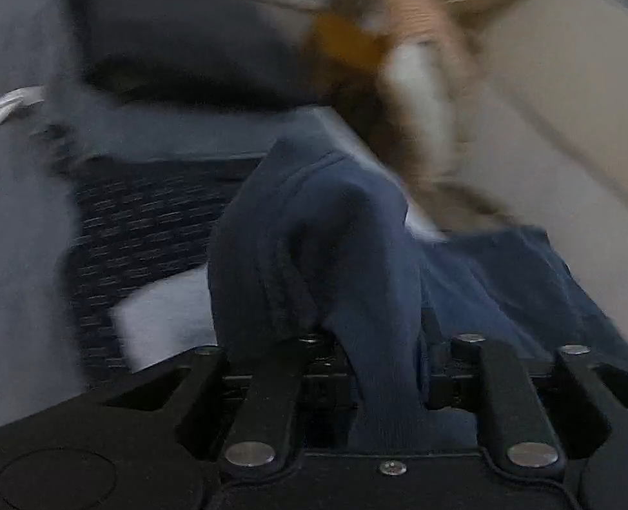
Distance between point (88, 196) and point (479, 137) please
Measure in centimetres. 109.7
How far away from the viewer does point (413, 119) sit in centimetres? 87.3
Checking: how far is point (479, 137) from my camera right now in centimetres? 121.1
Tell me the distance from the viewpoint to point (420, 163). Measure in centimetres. 95.4
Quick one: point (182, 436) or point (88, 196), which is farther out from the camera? point (88, 196)
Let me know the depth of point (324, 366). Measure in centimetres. 10.6
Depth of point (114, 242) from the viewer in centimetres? 30.5
